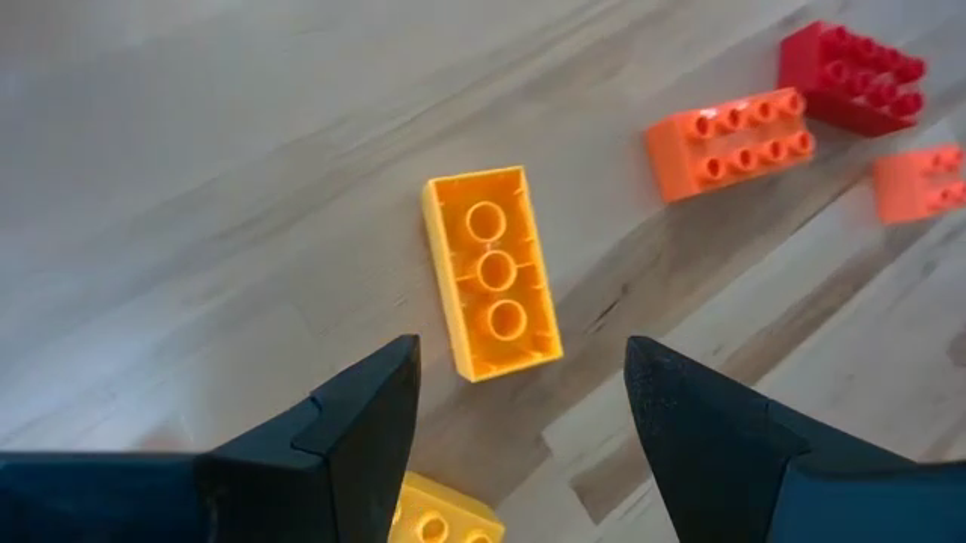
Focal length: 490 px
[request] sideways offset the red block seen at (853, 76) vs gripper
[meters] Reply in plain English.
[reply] From here, 0.147 m right.
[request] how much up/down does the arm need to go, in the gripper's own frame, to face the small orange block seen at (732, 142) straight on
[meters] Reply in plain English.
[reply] Go 0.040 m up.
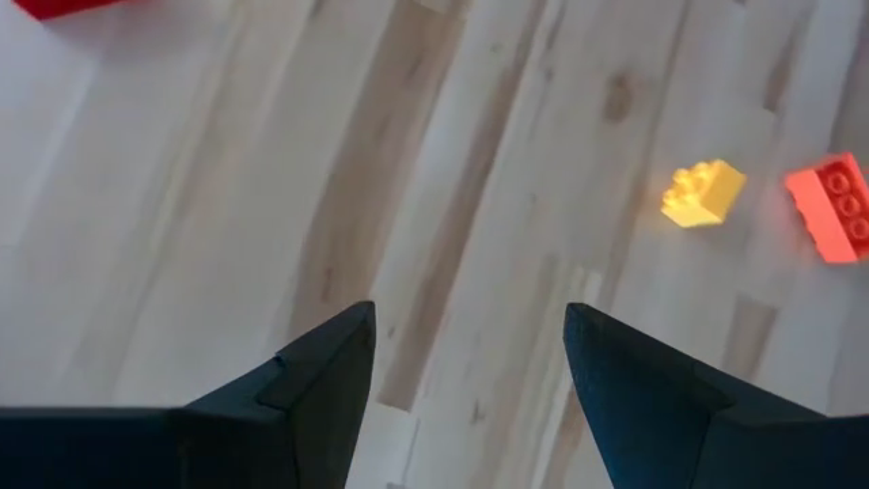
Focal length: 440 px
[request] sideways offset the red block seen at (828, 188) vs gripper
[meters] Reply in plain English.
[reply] From here, 0.236 m right.
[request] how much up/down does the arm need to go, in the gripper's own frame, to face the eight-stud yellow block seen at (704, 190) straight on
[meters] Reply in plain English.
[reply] Go 0.001 m up.
